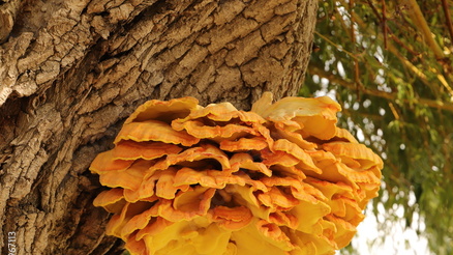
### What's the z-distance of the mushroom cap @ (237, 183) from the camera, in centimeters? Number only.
140.6

